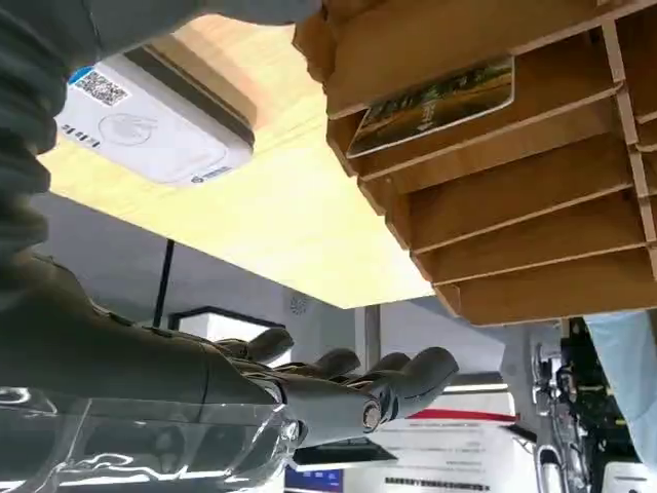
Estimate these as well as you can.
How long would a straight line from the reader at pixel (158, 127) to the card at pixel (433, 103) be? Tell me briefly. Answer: Somewhere around 19.1cm.
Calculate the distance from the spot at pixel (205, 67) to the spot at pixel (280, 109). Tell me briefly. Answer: approx 5.4cm
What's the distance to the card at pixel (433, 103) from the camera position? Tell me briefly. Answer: Somewhere near 14.8cm.
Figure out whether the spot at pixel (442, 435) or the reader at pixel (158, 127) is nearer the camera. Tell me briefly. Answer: Looks like the reader at pixel (158, 127).
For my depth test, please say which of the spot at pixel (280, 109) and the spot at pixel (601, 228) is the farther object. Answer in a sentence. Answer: The spot at pixel (280, 109) is the farther one.
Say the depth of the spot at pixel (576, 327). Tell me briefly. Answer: Estimated at 200.7cm.
